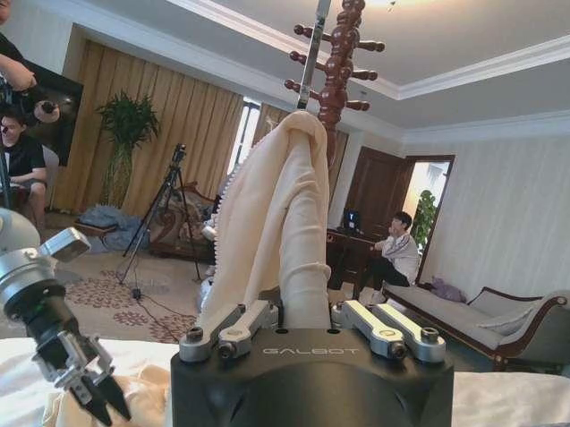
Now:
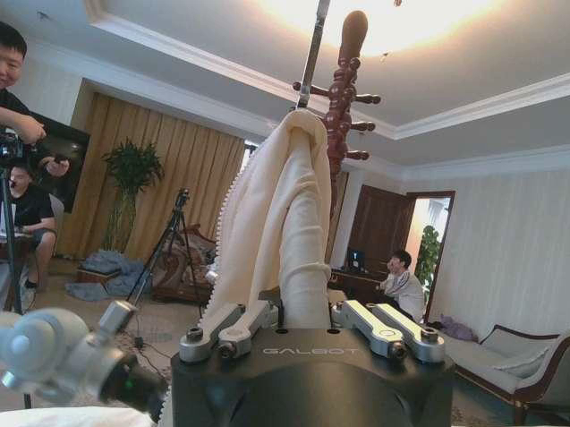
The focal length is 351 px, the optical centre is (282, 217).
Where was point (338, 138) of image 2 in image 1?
[339, 85]
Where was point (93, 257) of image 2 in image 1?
[90, 211]
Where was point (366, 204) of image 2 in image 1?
[365, 166]
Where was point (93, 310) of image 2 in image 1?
[93, 262]
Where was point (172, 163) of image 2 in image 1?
[169, 118]
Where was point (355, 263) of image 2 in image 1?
[351, 224]
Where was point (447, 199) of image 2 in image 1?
[446, 163]
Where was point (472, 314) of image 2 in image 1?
[463, 277]
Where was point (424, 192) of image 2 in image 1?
[424, 156]
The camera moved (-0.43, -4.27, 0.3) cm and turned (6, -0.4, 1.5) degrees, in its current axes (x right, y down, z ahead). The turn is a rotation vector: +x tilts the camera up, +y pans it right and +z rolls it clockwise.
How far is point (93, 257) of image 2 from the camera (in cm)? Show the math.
Match in image 1: (90, 211)
Lens distortion: small
Corrected for the turn = (90, 211) rotated by (-6, 0.4, -1.5) degrees = (93, 253)
Disparity in y = 253 - 257 = -4 px, too small to triangulate
Depth by eye ≈ 347.0 cm
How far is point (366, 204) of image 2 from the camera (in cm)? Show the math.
Match in image 1: (365, 166)
Lens distortion: small
Corrected for the turn = (365, 166) rotated by (-6, 0.4, -1.5) degrees = (366, 201)
Disparity in y = 201 - 204 = -3 px, too small to triangulate
Depth by eye ≈ 498.6 cm
